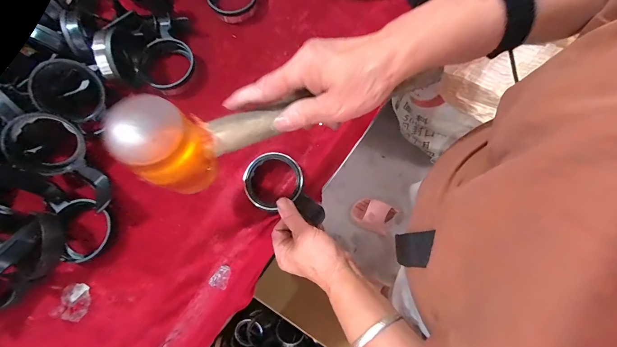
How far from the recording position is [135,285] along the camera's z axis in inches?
14.31

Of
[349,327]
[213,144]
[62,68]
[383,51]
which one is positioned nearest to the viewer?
[383,51]

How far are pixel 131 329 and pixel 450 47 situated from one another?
43.0 centimetres

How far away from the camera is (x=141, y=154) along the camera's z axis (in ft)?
0.671

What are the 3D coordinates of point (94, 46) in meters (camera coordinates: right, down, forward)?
(-0.255, -0.151, 0.363)

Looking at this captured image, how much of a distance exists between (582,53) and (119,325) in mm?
479

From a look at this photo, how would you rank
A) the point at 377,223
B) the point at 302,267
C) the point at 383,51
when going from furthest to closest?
1. the point at 377,223
2. the point at 302,267
3. the point at 383,51

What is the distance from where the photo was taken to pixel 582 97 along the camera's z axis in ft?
0.489

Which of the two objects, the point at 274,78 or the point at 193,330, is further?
the point at 193,330

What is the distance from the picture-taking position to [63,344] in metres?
0.347

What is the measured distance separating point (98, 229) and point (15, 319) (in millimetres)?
132

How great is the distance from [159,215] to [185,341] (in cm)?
14.9

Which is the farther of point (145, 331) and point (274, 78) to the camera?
point (145, 331)

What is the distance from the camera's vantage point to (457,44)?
0.214 meters

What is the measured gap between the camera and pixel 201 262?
367 millimetres

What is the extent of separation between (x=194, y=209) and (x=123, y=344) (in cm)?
16.9

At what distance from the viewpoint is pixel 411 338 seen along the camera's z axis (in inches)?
10.60

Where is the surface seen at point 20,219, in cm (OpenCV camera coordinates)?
(-30.9, 5.0, 32.6)

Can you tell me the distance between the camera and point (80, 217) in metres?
0.367

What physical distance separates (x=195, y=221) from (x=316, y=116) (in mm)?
223

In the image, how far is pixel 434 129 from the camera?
90.5 centimetres

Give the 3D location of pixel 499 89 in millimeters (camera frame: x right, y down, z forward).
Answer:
(415, -182, 664)

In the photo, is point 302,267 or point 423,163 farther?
point 423,163
